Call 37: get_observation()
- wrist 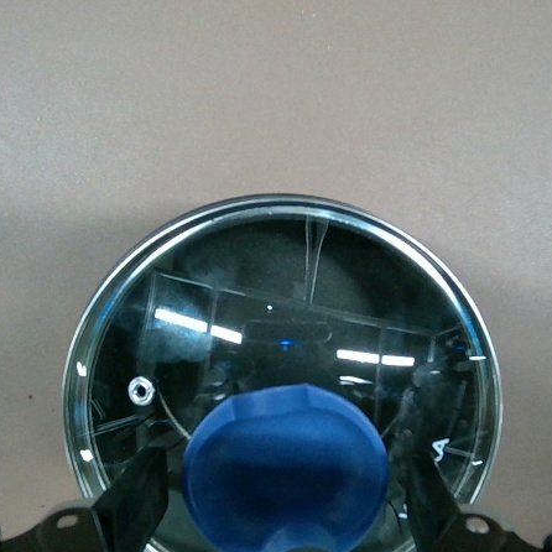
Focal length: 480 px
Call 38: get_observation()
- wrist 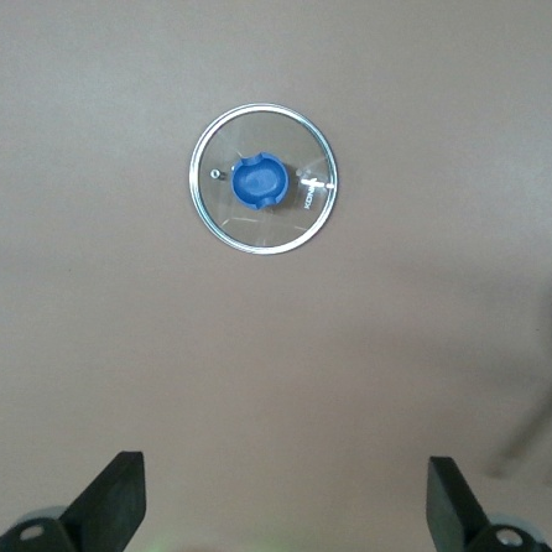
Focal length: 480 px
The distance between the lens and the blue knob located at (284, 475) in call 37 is 145 mm.
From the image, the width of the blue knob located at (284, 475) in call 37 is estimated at 62 mm.
